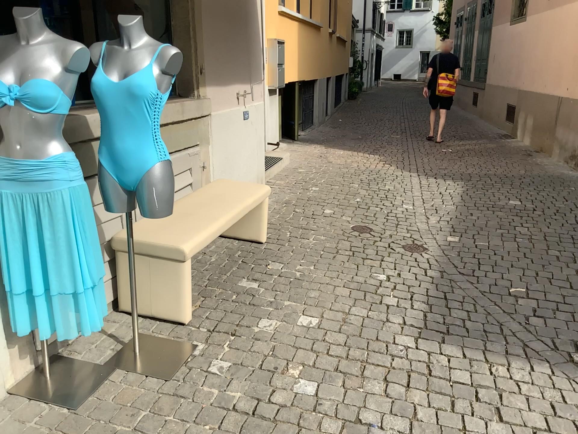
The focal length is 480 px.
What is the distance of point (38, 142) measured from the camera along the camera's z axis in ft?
5.78

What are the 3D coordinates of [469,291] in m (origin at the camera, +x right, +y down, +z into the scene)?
(1.24, 0.50, 3.22)

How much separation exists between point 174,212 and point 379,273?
150 cm

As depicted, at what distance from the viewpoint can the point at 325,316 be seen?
2822mm

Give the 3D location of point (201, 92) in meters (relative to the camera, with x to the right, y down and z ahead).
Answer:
(-0.61, -0.91, 3.52)

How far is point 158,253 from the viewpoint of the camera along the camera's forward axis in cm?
256

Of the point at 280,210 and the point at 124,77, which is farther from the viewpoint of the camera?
the point at 280,210

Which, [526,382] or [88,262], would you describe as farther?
[526,382]

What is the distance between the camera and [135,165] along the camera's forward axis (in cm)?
200

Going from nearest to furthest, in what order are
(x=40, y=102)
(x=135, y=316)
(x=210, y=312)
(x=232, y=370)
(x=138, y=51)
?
(x=40, y=102)
(x=138, y=51)
(x=232, y=370)
(x=135, y=316)
(x=210, y=312)

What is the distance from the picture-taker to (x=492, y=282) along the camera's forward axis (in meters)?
3.36

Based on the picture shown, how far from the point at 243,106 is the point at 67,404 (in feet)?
9.60

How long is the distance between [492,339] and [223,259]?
1834mm

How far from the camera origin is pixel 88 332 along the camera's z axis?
2.00 meters

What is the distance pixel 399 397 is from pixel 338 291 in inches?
40.0

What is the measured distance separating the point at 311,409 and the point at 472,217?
3.26 metres

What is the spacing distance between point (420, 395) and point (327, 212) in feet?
8.53

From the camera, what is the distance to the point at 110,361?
2.33 metres

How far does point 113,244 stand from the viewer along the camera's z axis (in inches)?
103

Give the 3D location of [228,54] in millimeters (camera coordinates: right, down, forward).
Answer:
(-458, -1328, 3918)

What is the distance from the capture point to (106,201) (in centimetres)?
226

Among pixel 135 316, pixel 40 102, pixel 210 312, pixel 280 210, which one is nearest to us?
pixel 40 102

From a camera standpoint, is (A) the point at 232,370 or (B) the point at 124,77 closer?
(B) the point at 124,77
